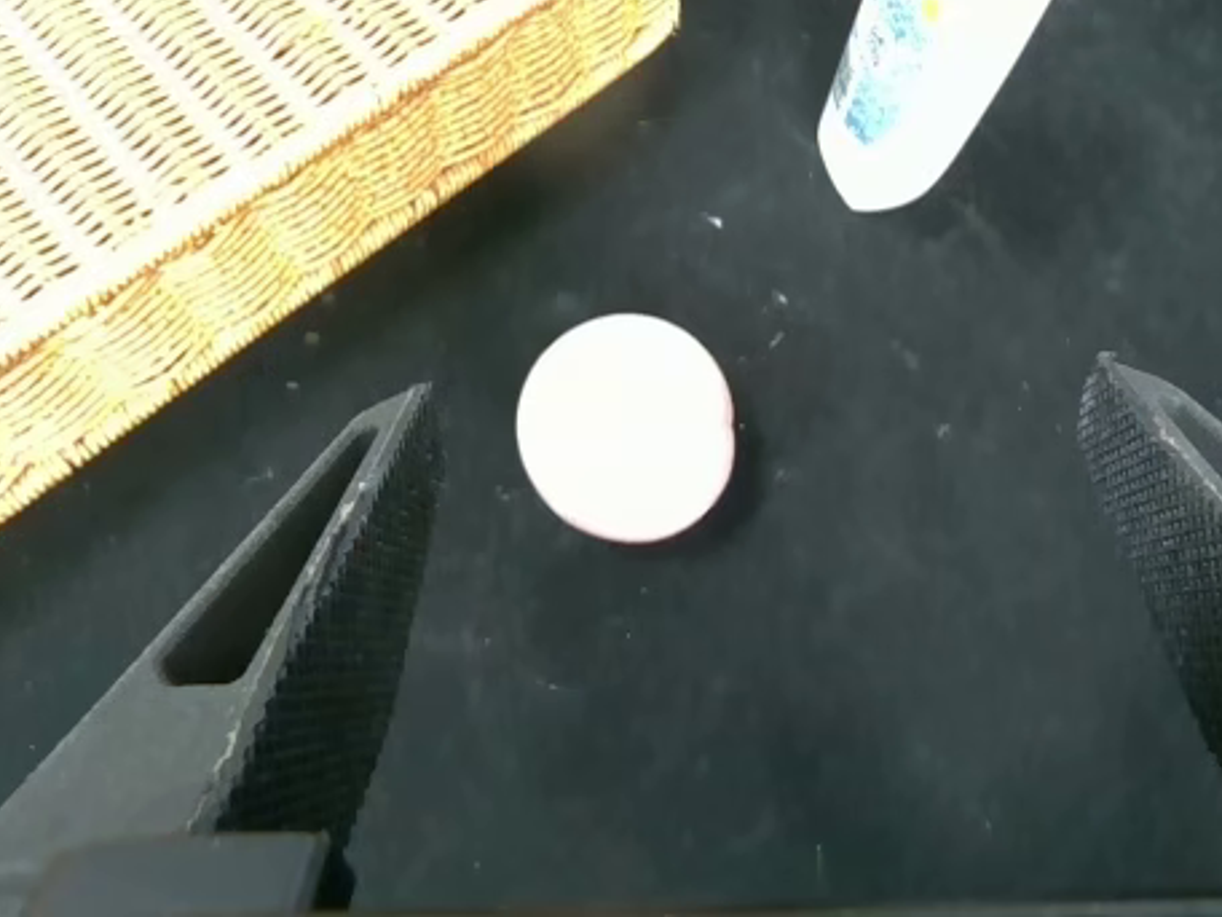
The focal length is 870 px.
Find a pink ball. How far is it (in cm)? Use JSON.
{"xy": [628, 438], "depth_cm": 25.3}
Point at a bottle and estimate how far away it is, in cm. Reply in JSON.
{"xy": [955, 4], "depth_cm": 22.5}
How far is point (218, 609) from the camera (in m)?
0.079
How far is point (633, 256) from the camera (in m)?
0.309
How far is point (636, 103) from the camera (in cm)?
32.8
